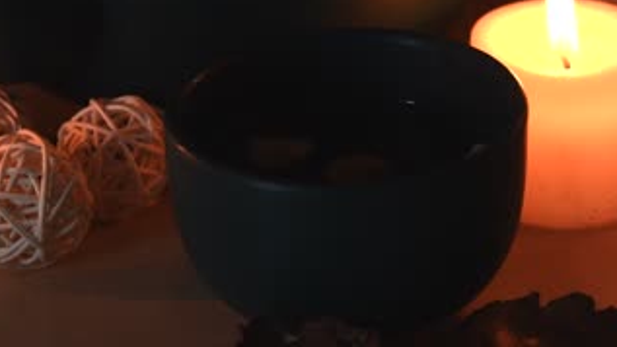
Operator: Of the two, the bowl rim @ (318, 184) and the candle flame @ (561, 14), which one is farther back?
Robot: The candle flame, it's more distant.
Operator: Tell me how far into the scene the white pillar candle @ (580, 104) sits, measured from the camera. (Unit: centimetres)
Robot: I'd estimate 77.8 centimetres.
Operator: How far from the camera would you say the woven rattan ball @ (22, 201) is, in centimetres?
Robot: About 74.7 centimetres.
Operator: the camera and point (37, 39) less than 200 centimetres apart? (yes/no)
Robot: yes
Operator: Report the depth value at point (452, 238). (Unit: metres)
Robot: About 0.700 metres.
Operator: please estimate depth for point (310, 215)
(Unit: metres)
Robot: The camera is 0.681 metres from point (310, 215).
